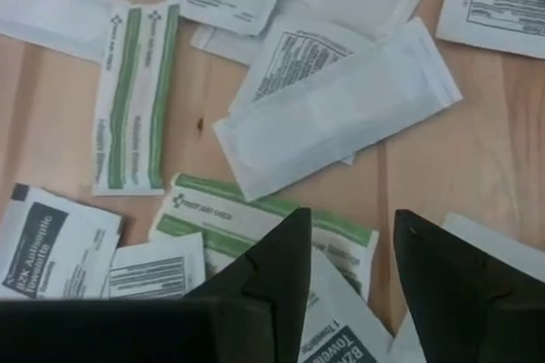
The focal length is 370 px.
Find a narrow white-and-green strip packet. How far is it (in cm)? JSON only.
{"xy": [137, 64], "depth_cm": 16.0}
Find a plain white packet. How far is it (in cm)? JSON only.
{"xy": [53, 16], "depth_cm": 17.5}
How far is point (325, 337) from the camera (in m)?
0.124
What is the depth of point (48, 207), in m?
0.153
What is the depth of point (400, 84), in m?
0.134
